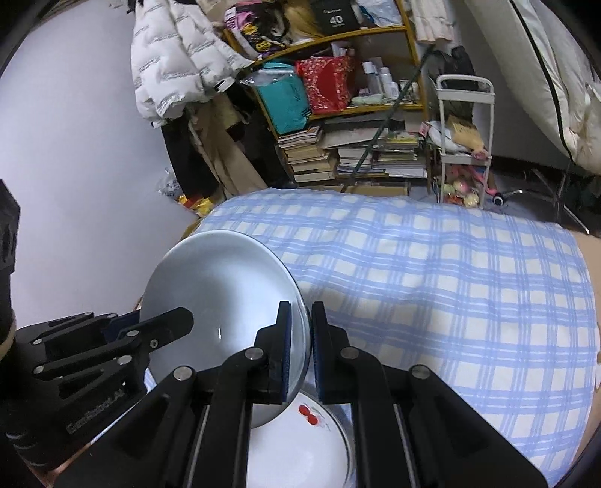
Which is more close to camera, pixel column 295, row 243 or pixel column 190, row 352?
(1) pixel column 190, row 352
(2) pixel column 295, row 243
(1)
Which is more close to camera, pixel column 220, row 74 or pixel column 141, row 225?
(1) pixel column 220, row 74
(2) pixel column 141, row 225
(1)
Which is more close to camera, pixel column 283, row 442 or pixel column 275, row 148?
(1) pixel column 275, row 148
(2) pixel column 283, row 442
(2)
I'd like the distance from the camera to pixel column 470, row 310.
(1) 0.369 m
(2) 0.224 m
(2)
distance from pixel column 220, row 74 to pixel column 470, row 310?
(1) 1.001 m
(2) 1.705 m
(1)
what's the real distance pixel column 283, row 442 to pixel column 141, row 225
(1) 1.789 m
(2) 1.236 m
(2)
